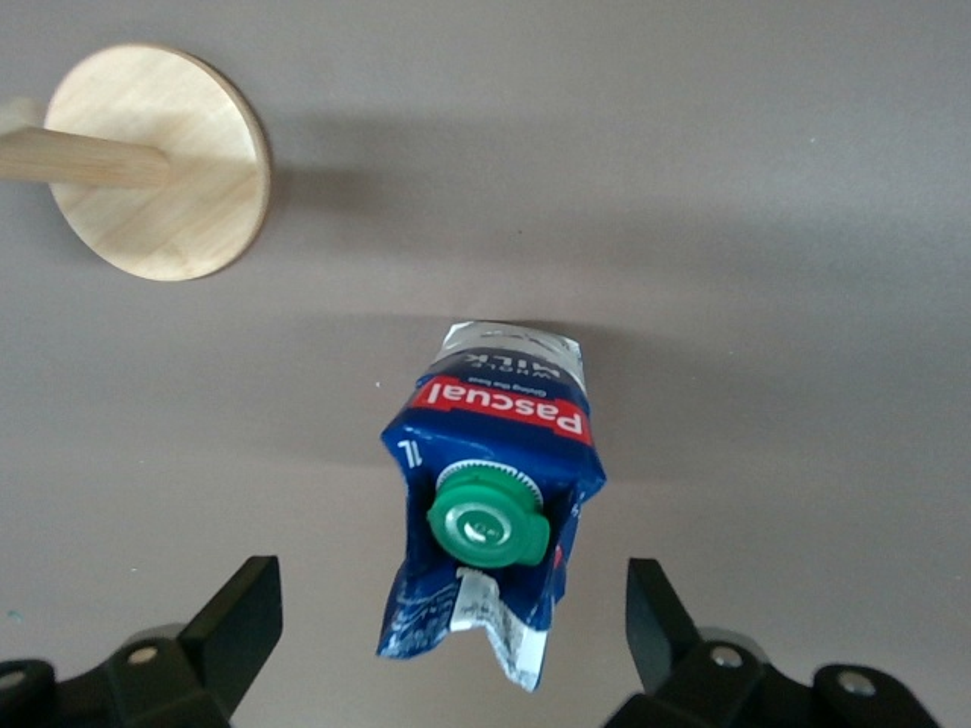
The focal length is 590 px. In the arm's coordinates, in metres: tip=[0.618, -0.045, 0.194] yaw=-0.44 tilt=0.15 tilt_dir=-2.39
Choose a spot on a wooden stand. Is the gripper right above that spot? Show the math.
Wooden stand: pixel (149, 152)
Where the gripper would land: (458, 567)
Error right in the picture ≈ -0.176 m
Error up in the picture ≈ 0.142 m
Picture right, in the arm's axes = (cos(yaw), sin(yaw)) = (cos(-0.44), sin(-0.44)) = (0.905, -0.426)
Picture up, in the arm's axes = (-sin(yaw), cos(yaw)) = (0.426, 0.905)
Move = error right * picture right + error up * picture up = -0.176 * (0.905, -0.426) + 0.142 * (0.426, 0.905) = (-0.099, 0.203) m
Target = tip + move = (0.618, -0.045) + (-0.099, 0.203) = (0.519, 0.158) m
Length of the move = sqrt((-0.099)^2 + 0.203^2) = 0.226 m
Lined up (within 0.02 m)? 0.226 >= 0.02, so no
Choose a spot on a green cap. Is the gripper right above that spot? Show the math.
Green cap: pixel (487, 519)
Where the gripper would land: (458, 567)
Error right in the picture ≈ 0.009 m
Error up in the picture ≈ 0.020 m
Picture right, in the arm's axes = (cos(yaw), sin(yaw)) = (cos(-0.44), sin(-0.44)) = (0.905, -0.426)
Picture up, in the arm's axes = (-sin(yaw), cos(yaw)) = (0.426, 0.905)
Move = error right * picture right + error up * picture up = 0.009 * (0.905, -0.426) + 0.020 * (0.426, 0.905) = (0.017, 0.014) m
Target = tip + move = (0.618, -0.045) + (0.017, 0.014) = (0.635, -0.031) m
Length of the move = sqrt(0.017^2 + 0.014^2) = 0.022 m
Lined up (within 0.02 m)? 0.022 >= 0.02, so no
